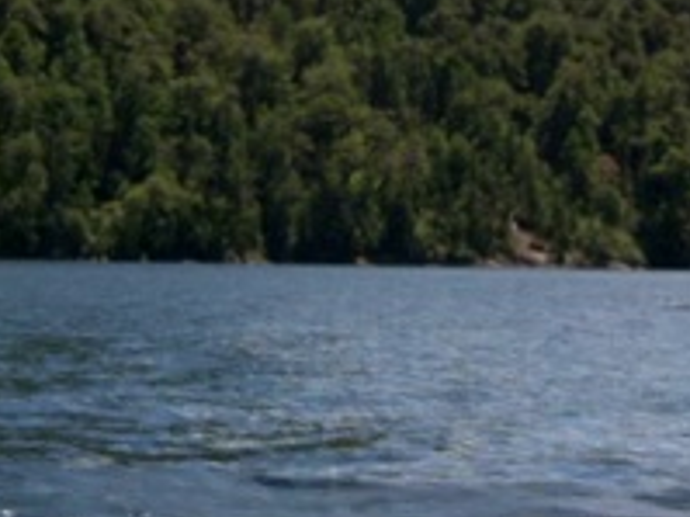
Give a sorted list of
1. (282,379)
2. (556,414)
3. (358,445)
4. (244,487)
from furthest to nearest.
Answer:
1. (282,379)
2. (556,414)
3. (358,445)
4. (244,487)

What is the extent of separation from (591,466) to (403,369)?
26947 mm

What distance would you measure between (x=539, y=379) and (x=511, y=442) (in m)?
18.9

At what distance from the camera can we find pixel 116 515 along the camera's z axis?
29.2 meters

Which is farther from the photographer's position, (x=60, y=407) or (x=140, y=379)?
(x=140, y=379)

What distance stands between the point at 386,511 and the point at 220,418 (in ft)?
49.5

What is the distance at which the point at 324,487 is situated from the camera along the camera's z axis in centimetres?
3277

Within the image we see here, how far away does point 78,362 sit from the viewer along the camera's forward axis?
61.7 m

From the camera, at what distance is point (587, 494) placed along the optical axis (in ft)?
106

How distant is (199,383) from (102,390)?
4047mm

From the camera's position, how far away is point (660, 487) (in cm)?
3354

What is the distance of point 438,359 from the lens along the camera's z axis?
227 feet

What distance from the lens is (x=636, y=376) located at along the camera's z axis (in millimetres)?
61813

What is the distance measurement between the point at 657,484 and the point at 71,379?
23.0 meters

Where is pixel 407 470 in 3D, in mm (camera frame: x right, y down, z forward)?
(882, 3001, 35462)

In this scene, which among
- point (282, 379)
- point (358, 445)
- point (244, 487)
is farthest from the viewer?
point (282, 379)

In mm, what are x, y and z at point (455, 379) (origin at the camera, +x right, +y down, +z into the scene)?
(2620, 2868, 59070)

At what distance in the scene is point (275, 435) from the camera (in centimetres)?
4118

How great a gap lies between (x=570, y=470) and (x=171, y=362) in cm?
2857

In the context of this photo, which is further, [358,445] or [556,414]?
[556,414]

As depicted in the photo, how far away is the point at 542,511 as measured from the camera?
30.2m

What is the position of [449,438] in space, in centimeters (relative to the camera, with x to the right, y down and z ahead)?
(171, 298, 4128)
